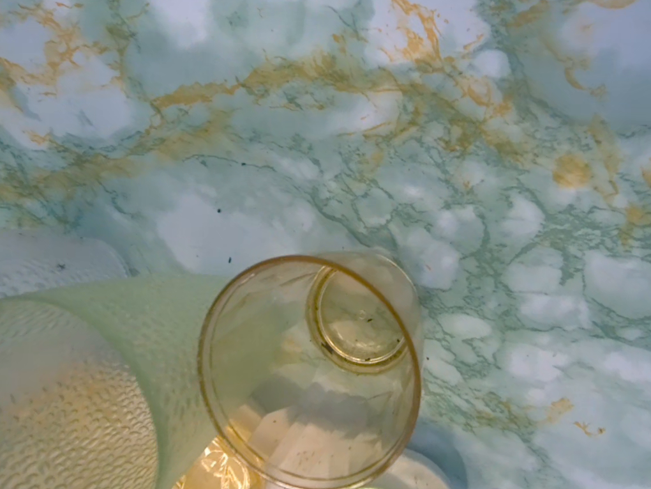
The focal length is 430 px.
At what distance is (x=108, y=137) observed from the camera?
0.798 ft

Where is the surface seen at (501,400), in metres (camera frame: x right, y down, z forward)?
(0.087, 0.071, 0.195)

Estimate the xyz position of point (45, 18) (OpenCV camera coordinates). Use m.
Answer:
(-0.137, -0.104, 0.246)

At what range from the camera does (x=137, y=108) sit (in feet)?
0.777

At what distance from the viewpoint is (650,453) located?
0.576 feet

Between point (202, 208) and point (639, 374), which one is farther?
point (202, 208)

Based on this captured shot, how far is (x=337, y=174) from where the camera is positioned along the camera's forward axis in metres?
0.209

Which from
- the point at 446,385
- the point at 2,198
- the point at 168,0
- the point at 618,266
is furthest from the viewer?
the point at 2,198

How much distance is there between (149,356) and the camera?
5.28 inches

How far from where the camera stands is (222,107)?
0.732ft

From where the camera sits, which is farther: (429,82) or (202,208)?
(202,208)

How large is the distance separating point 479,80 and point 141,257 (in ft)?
0.622

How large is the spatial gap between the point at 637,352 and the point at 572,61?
4.86 inches

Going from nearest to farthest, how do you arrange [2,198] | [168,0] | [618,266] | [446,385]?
[618,266]
[446,385]
[168,0]
[2,198]

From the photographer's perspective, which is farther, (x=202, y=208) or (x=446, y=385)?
(x=202, y=208)

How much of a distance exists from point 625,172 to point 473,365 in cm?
10.5

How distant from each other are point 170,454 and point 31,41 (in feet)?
0.714

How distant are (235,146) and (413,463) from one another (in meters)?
0.172

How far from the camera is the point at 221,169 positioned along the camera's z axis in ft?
0.743

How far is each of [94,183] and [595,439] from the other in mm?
281

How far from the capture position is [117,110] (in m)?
0.240

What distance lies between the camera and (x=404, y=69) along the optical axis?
0.641 feet

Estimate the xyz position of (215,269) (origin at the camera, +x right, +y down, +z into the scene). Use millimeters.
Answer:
(-55, 13, 233)
